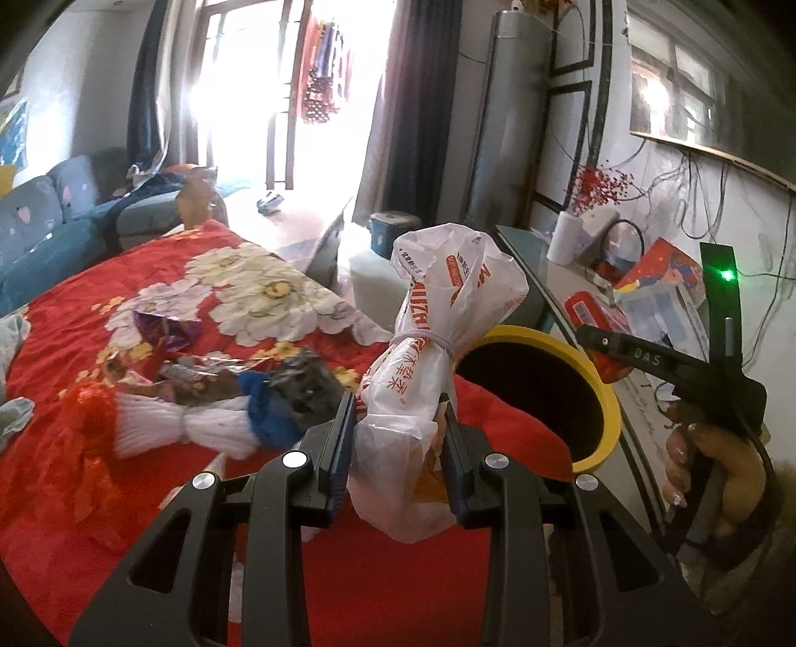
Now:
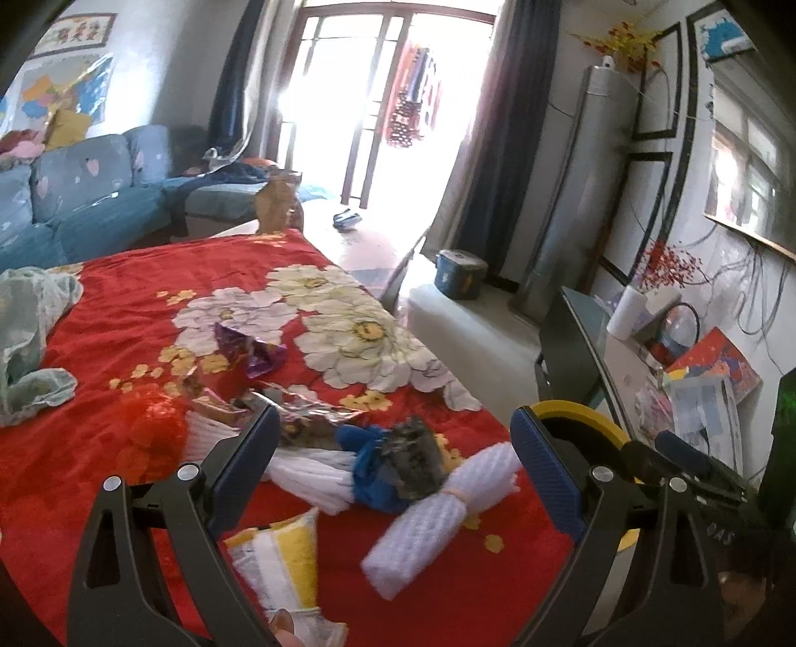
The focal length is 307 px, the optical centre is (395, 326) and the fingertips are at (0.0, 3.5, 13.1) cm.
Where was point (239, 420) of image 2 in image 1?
[160, 391]
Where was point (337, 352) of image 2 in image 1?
[247, 314]
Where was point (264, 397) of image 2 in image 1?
[177, 365]
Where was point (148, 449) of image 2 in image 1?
[82, 430]
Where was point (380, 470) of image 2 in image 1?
[270, 403]
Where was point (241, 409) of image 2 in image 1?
[160, 381]
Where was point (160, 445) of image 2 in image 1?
[92, 425]
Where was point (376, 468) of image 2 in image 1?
[266, 401]
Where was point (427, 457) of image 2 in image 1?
[322, 386]
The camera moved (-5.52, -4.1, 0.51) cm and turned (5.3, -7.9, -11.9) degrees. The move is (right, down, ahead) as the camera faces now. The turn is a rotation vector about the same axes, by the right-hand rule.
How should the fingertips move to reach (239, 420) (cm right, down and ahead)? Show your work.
Same point in image 1: (160, 391)
Lens distortion: too large to triangulate
Estimated depth ≈ 21.5 cm
Right of the camera ≈ -12.6 cm
Down from the camera ≈ 7.6 cm
Offset = (right, down, depth) - fingertips = (-12.6, 7.6, 21.5) - (0.0, 3.5, 13.1) = (-12.6, 4.1, 8.4) cm
Between the fingers? no
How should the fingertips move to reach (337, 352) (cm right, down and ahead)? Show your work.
Same point in image 1: (247, 314)
Lens distortion: too large to triangulate
Estimated depth ≈ 33.6 cm
Right of the camera ≈ -6.5 cm
Down from the camera ≈ 2.8 cm
Offset = (right, down, depth) - fingertips = (-6.5, 2.8, 33.6) - (0.0, 3.5, 13.1) = (-6.5, -0.7, 20.5) cm
Between the fingers? no
